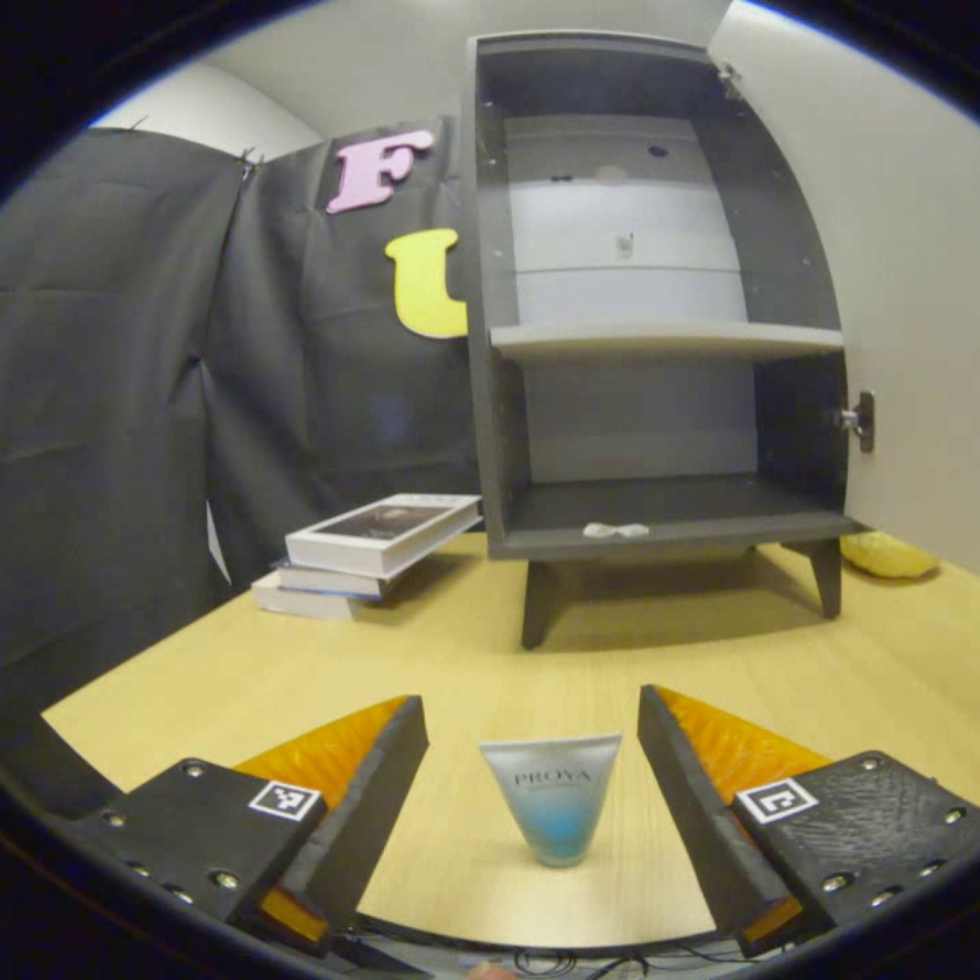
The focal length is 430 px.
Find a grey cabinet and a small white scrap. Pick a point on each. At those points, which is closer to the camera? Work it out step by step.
Grey cabinet: pixel (651, 340), depth ≈ 36.7 cm
Small white scrap: pixel (609, 531), depth ≈ 41.3 cm
Comparison: 36.7 < 41.3
Answer: grey cabinet
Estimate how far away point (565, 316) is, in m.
0.630
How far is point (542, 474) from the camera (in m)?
0.670
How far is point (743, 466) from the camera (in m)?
0.647
